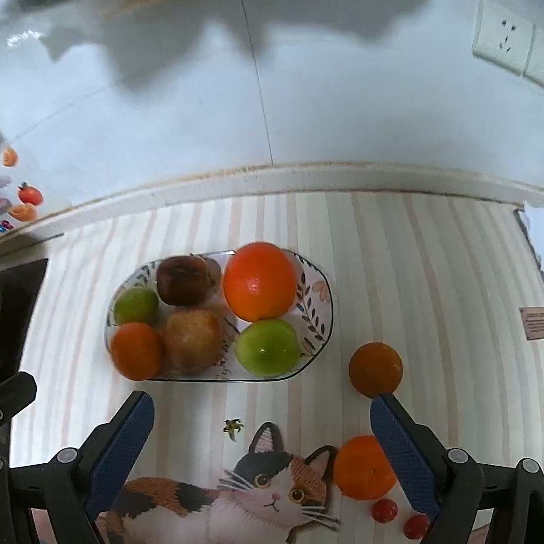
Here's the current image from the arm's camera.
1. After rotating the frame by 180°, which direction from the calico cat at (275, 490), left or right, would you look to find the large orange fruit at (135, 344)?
Right.
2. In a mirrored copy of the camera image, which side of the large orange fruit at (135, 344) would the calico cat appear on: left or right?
Left.
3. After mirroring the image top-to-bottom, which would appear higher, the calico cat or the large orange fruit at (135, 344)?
The calico cat.
